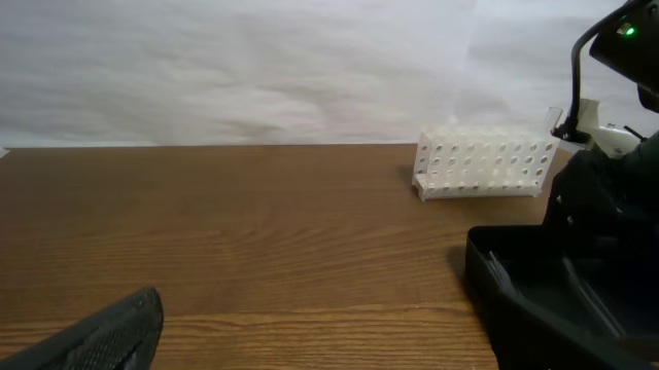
The forward distance from the fingertips along the tool axis to the perforated white block located at <484, 160> is 355 mm.
To line up with the perforated white block located at <484, 160>, the gripper must shift right.
